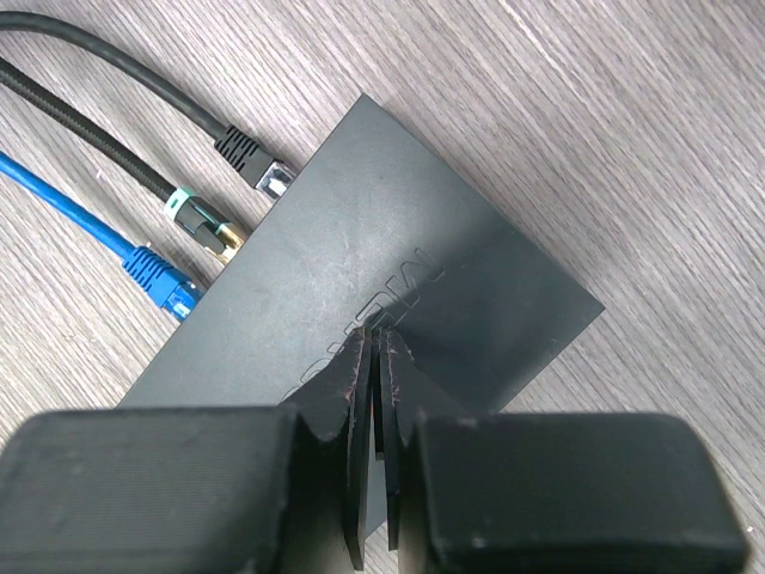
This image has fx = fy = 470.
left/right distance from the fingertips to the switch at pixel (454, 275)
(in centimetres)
Right by 2.5 cm
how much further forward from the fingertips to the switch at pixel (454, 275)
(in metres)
0.015 m
